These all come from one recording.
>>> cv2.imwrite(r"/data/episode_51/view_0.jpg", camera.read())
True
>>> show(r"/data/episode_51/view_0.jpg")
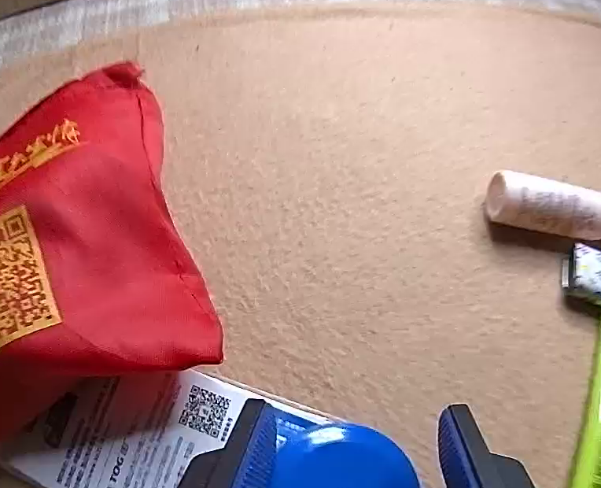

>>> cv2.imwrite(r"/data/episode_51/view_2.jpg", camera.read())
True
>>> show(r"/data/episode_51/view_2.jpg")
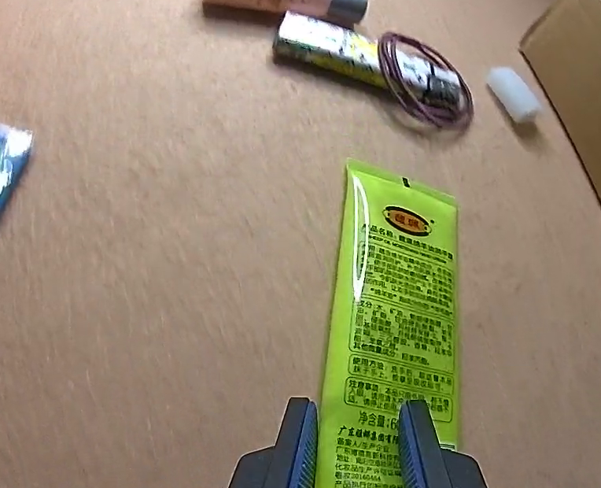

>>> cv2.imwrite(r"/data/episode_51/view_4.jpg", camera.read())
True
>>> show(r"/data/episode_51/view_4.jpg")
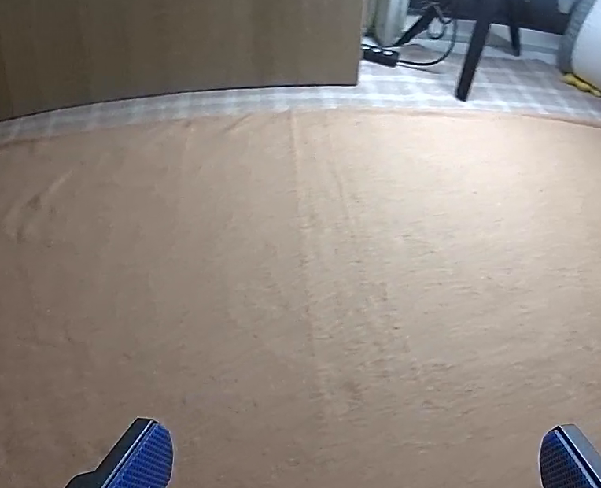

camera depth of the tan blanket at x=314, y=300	0.313 meters.
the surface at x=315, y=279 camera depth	0.324 meters.
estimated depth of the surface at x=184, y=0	0.422 meters.
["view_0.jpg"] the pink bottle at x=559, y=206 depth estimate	0.166 meters.
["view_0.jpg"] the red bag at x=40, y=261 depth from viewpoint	0.115 meters.
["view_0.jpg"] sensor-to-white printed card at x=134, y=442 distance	0.132 meters.
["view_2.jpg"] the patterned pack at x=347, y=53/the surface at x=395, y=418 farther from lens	The patterned pack at x=347, y=53.
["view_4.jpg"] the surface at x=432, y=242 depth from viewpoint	0.349 meters.
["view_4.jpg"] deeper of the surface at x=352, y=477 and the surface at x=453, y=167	The surface at x=453, y=167.
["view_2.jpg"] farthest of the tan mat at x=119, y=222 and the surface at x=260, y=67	The surface at x=260, y=67.
